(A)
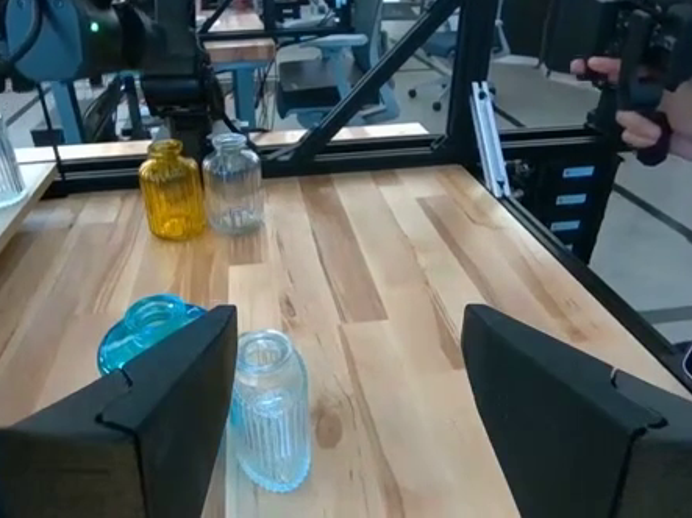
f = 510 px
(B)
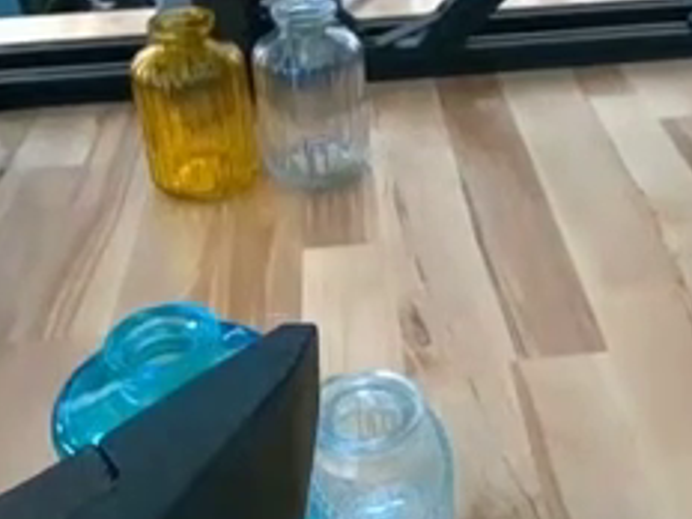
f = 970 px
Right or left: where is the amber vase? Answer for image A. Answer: Left
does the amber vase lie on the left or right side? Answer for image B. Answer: Left
